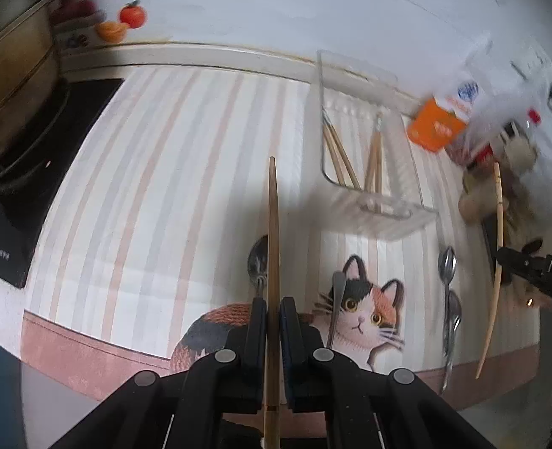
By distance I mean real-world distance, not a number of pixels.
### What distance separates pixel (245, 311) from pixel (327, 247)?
Roughly 12.7cm

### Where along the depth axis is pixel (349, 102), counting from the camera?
Roughly 44.3cm

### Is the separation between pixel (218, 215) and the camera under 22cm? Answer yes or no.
No

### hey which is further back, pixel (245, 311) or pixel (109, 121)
Pixel (109, 121)

